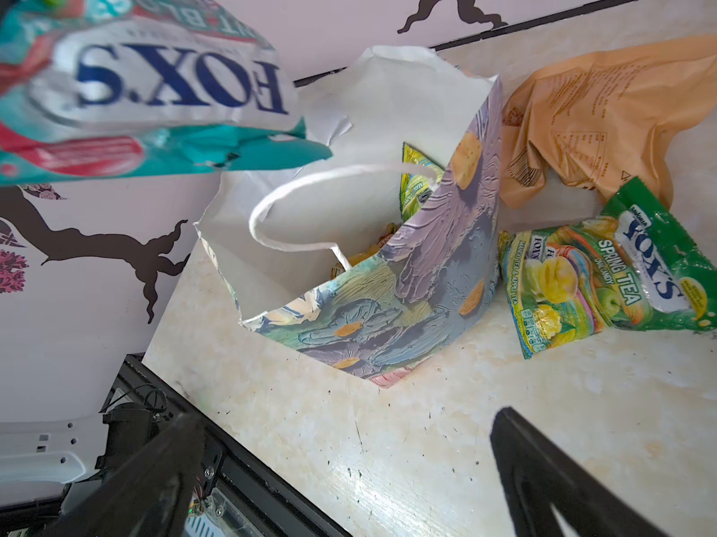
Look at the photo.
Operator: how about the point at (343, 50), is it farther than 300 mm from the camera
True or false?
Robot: True
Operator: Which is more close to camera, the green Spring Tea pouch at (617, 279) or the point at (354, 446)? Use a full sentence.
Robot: From the camera's viewpoint, the closer of the green Spring Tea pouch at (617, 279) and the point at (354, 446) is the green Spring Tea pouch at (617, 279).
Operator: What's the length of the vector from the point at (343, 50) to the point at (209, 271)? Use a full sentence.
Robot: The real-world distance between the point at (343, 50) and the point at (209, 271) is approximately 553 mm.
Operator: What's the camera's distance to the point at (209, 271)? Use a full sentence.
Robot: The distance from the camera to the point at (209, 271) is 653 mm.
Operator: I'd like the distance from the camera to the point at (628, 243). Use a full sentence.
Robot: From the lens, the point at (628, 243) is about 290 mm away.
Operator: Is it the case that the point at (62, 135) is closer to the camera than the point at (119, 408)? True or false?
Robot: True
